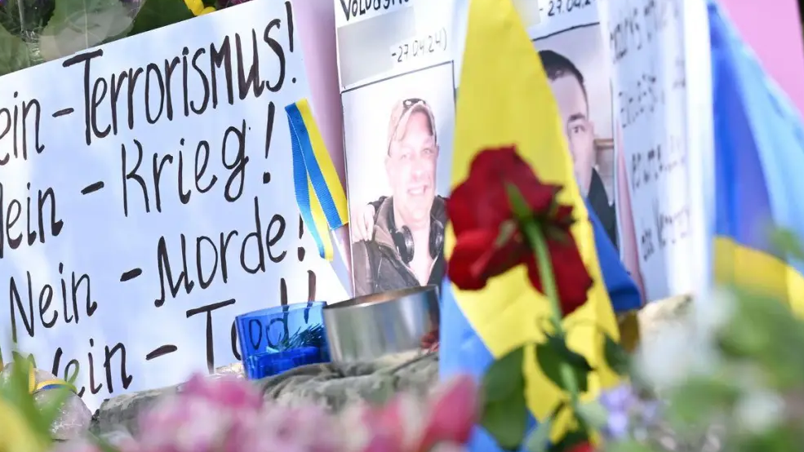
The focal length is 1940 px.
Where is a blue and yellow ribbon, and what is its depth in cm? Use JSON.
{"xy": [317, 179], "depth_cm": 174.2}
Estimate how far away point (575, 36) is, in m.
1.456
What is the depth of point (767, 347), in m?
0.876
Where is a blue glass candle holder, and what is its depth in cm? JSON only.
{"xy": [282, 338], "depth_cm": 158.8}
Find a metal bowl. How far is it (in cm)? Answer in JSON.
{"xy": [380, 323], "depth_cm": 142.1}
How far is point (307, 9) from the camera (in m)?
1.747
